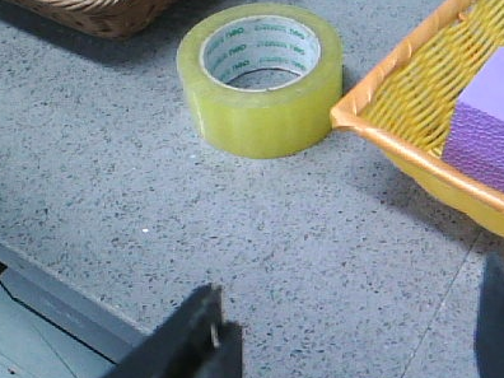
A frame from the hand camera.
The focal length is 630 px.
Input: Which direction and how far sideways to align the fingertips with the squat translucent yellow tape roll at pixel (260, 66)? No need to be exact.
Output: Left 7 cm
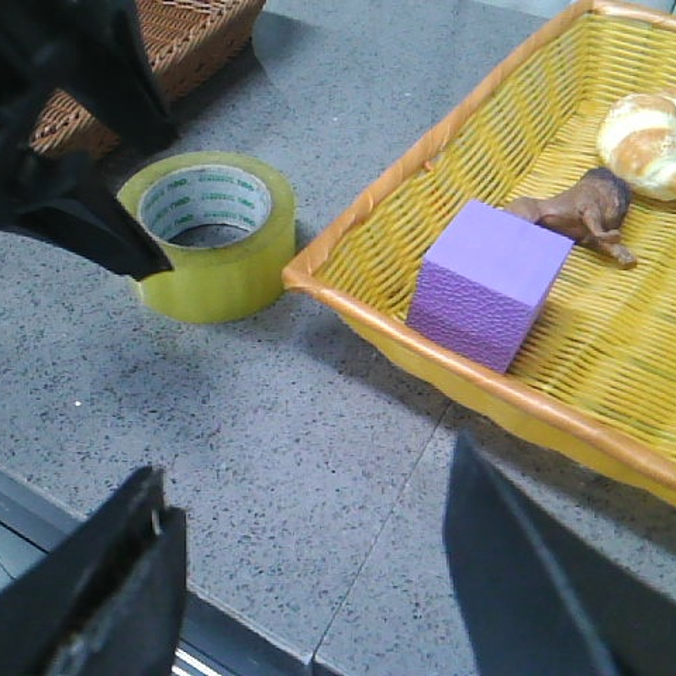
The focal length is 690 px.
Input: Which direction and how far sideways to align the fingertips with the squat translucent yellow tape roll at pixel (211, 193)? No need to be exact.
Output: Left 6 cm
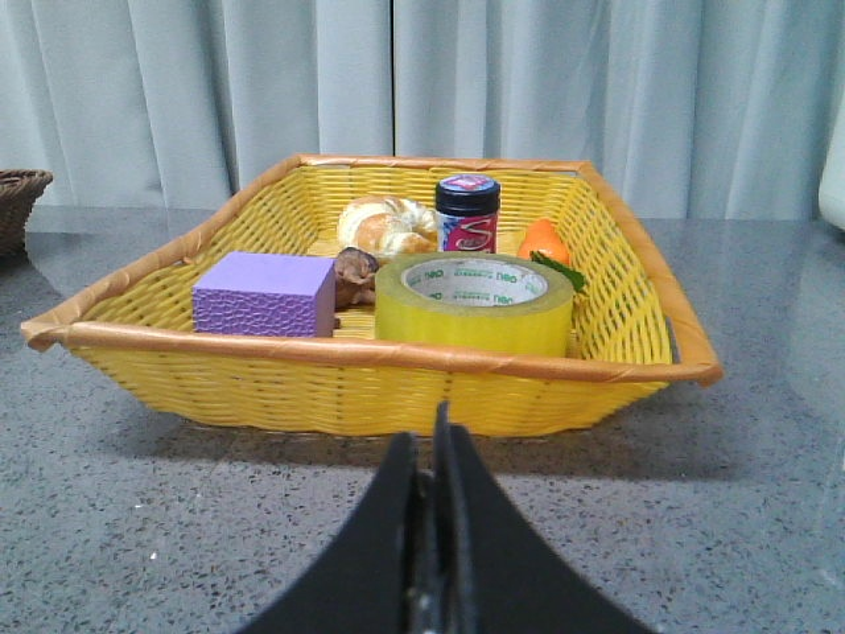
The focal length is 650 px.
Input: Which direction and how far sideways to align the fingertips with the squat translucent yellow tape roll at pixel (450, 311)? No need to be exact.
Output: Right 1 cm
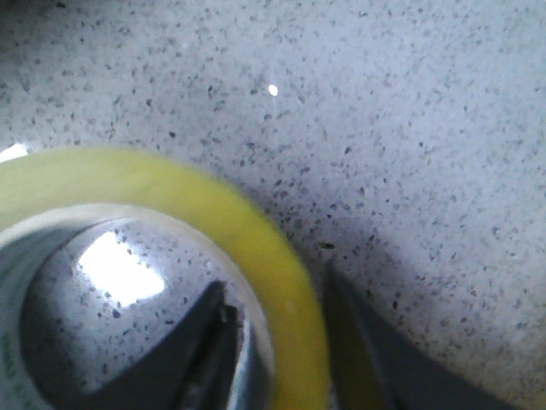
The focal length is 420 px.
Input: Which direction and how far sideways to align the fingertips with the squat translucent yellow tape roll at pixel (40, 183)? No need to be exact.
Output: Left 6 cm
